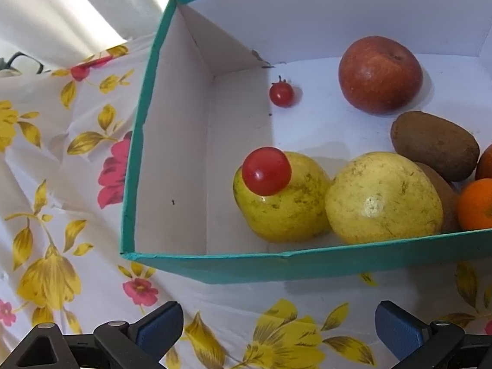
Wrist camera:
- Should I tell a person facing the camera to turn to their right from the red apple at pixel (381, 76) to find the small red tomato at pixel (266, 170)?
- Yes.
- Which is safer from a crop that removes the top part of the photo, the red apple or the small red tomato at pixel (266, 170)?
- The small red tomato.
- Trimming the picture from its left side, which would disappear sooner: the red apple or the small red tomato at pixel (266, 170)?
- The small red tomato.
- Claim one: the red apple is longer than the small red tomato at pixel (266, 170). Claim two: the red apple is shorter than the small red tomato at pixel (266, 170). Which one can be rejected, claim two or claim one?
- Claim two.
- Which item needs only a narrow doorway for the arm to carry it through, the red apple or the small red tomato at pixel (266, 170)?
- The small red tomato.
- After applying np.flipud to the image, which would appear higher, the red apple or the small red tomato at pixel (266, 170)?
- The small red tomato.
